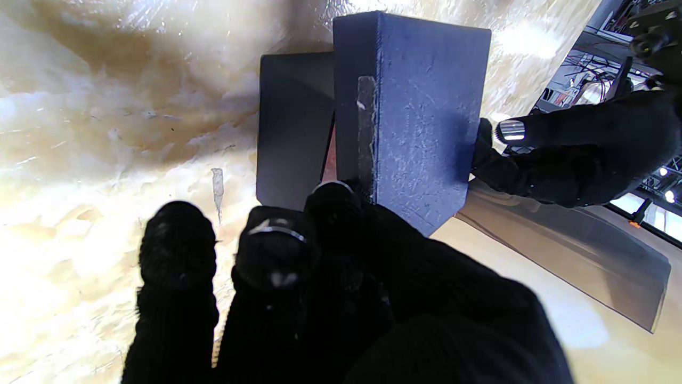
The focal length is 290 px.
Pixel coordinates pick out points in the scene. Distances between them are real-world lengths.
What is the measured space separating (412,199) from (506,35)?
0.410 m

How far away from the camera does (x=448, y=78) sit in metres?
0.142

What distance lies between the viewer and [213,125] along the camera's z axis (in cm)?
20.0

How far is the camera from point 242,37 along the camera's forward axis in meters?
0.177

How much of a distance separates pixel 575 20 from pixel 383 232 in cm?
78.3

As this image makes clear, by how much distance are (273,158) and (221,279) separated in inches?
6.71

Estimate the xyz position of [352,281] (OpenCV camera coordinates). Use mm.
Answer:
(9, 31, 99)

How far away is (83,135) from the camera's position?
152 mm

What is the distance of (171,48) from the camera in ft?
0.511

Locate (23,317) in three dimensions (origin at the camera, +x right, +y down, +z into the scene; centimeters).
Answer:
(-20.4, 8.5, 19.0)

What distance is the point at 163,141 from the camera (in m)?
0.183

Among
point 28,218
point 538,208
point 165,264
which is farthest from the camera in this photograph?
point 538,208

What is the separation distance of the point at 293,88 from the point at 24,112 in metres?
0.130

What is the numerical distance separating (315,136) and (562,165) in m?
0.183

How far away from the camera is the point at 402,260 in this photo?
79 millimetres

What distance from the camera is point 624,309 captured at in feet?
1.700

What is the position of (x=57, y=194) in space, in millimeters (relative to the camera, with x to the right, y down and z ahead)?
(-151, 3, 161)

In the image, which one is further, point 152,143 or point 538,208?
point 538,208

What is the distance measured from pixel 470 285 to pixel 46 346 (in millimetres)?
303

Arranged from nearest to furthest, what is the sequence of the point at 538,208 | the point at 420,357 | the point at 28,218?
the point at 420,357 < the point at 28,218 < the point at 538,208

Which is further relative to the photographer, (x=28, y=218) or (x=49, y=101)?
(x=28, y=218)

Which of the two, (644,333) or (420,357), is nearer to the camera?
(420,357)

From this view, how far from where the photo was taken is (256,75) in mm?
198
